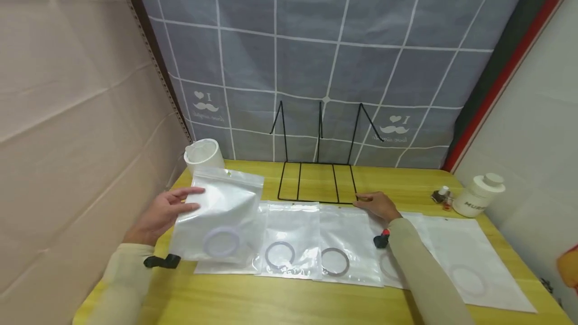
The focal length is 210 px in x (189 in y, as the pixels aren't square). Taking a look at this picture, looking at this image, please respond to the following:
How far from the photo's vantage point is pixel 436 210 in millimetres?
617

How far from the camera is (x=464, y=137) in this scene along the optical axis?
0.701 m

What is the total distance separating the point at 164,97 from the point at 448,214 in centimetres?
105.0

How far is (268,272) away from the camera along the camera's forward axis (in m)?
0.493

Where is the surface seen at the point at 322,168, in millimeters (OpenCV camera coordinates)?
(123, 27, 802)

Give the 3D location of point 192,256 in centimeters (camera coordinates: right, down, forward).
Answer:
(-21.2, 23.1, 46.1)

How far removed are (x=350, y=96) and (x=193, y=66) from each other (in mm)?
469

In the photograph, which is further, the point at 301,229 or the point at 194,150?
the point at 194,150

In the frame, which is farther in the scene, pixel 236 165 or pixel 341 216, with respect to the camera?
pixel 236 165

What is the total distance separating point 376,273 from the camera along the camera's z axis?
48.6 centimetres

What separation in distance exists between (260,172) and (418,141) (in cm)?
55.3

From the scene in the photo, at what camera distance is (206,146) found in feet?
2.350

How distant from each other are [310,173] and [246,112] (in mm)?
326

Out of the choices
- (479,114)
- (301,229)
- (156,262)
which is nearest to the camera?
(156,262)

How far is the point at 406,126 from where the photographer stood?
65.8 centimetres

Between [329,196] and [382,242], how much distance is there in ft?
0.685

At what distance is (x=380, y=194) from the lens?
598 millimetres

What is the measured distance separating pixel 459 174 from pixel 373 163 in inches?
10.88

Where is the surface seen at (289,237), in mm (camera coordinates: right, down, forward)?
(0, 225, 559)

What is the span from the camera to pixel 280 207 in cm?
64.1

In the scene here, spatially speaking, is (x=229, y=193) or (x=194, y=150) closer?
(x=229, y=193)

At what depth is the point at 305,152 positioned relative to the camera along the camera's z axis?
78.7 centimetres

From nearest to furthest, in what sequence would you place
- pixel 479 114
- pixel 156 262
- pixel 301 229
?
1. pixel 156 262
2. pixel 301 229
3. pixel 479 114
